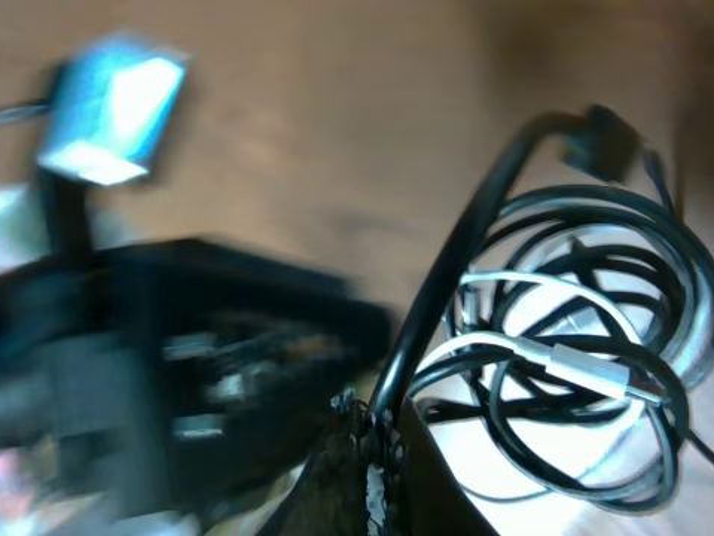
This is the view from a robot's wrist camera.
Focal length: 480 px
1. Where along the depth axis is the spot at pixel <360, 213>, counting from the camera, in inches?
Close to 16.7 inches.
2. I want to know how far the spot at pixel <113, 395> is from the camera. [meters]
About 0.117 meters from the camera.
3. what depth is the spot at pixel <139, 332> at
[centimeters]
11.4 centimeters.
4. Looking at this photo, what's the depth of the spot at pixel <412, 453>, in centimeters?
It's roughly 7.2 centimeters from the lens.
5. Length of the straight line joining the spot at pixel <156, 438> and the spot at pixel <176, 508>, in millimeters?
Around 18 millimeters.
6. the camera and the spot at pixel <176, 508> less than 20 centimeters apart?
yes
